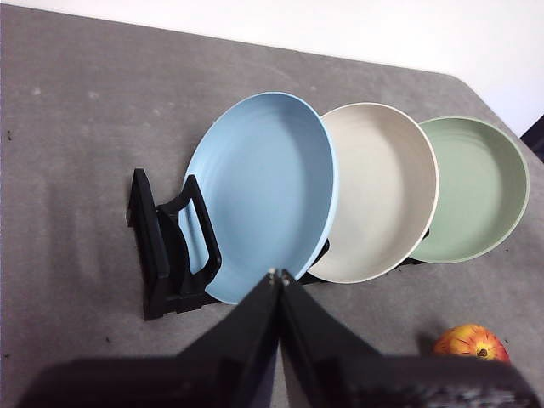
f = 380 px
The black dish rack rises 3.0 in from the table.
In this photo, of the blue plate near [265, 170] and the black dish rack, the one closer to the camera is the black dish rack.
